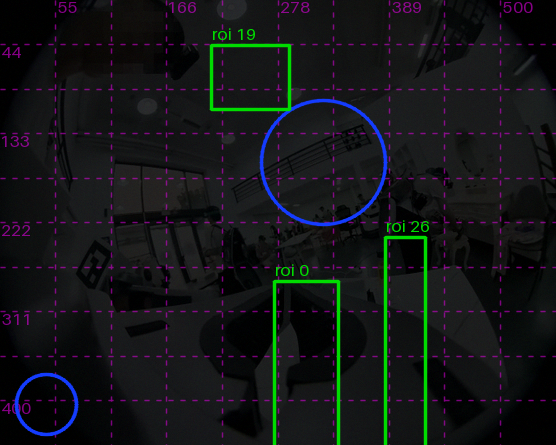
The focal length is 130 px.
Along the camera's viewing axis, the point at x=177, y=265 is 3.2 m out.
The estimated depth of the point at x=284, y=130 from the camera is 4.4 m.
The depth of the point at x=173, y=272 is 3.0 m.
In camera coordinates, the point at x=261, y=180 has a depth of 5.0 m.
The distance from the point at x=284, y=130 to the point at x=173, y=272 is 6.1 m.
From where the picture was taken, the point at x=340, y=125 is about 3.9 m away.
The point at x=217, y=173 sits 5.1 m from the camera.
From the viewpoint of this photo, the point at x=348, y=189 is 4.9 m away.
